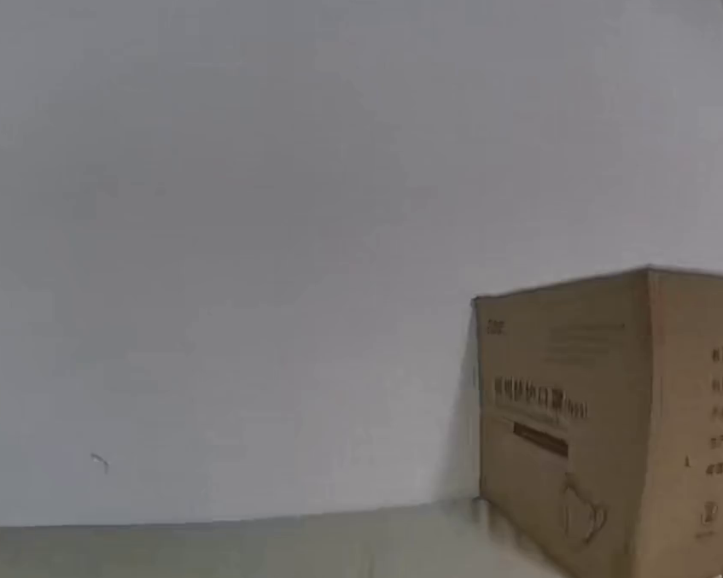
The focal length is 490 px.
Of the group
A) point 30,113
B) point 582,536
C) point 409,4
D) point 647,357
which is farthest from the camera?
point 409,4

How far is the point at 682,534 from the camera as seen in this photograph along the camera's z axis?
552 mm

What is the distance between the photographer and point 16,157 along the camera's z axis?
99.7 centimetres

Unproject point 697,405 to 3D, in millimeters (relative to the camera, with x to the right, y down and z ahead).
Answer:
(478, 134, 571)

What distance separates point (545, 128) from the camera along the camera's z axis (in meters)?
1.256

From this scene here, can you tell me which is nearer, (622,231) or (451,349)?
(451,349)

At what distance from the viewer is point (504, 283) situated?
1.190 metres

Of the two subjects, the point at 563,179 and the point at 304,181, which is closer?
the point at 304,181

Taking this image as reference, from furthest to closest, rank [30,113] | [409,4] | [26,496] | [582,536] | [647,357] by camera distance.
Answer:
[409,4], [30,113], [26,496], [582,536], [647,357]

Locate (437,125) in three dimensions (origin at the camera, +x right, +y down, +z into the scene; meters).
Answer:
(0.197, -0.418, 1.197)

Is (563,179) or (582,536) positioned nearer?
(582,536)

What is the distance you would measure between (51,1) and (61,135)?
469 mm

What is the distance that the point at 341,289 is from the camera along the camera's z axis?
3.653 ft

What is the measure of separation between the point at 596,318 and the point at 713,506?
34.3 centimetres

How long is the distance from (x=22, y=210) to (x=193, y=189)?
17.15 inches

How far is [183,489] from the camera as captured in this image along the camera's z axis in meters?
0.991

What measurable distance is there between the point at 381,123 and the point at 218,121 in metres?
0.391

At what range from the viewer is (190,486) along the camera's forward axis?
99.6 centimetres

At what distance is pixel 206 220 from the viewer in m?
1.072

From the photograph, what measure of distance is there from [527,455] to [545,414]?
11.7 cm

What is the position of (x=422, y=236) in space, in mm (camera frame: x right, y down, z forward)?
(147, -126, 1162)

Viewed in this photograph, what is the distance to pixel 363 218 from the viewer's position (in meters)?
1.139

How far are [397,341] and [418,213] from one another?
31.1 centimetres
